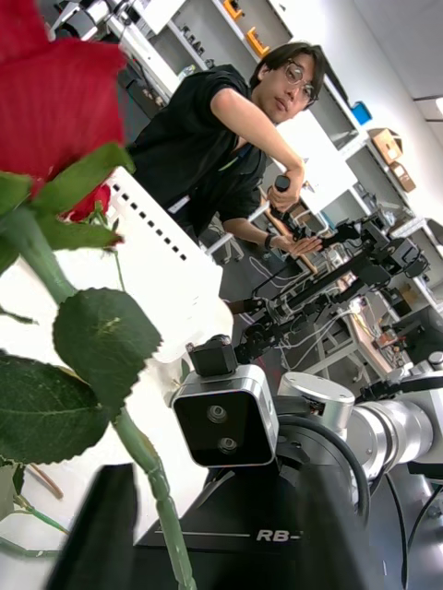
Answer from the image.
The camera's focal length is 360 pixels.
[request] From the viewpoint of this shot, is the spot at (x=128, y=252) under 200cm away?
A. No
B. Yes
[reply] B. Yes
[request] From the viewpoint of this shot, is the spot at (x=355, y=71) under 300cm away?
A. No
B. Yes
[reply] A. No
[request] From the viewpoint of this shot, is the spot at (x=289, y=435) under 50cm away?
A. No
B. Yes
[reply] B. Yes
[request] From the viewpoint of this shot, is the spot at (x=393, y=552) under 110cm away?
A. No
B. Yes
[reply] A. No
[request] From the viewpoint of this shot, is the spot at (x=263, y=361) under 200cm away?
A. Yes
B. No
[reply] B. No
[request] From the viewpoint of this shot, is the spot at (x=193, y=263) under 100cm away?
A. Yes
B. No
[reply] A. Yes
